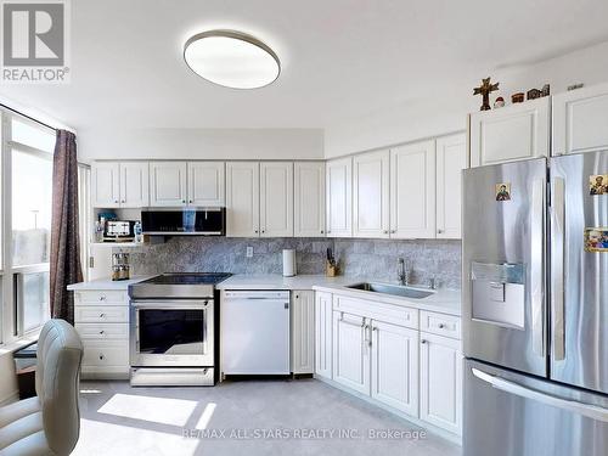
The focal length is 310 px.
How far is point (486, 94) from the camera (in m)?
1.887
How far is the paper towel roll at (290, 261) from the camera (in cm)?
337.9
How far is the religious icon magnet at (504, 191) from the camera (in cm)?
160.5
